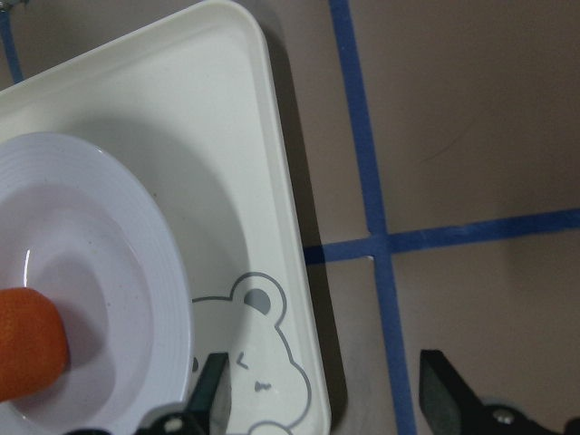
gripper-frame vertical shift to the white round plate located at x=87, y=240:
35 mm up
the orange lateral offset relative to the gripper:
170 mm left
the white round plate horizontal side vs hand:
Left
forward TCP travel left to the orange:
93 mm
gripper advance to level with the white round plate:
107 mm
